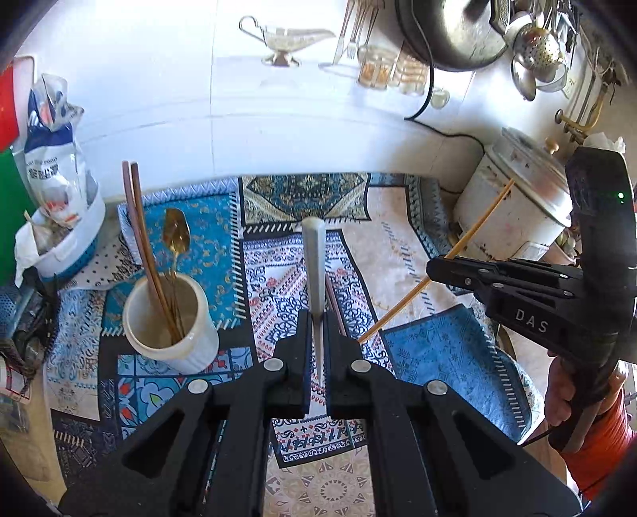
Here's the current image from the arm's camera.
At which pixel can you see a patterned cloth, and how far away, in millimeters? (430,350), 315 mm
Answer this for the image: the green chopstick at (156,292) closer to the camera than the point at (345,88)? Not in frame.
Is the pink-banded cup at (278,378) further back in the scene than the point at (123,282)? Not in the image.
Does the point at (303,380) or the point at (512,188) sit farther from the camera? point at (512,188)
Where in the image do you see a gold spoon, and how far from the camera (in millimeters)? (176,235), 201 mm
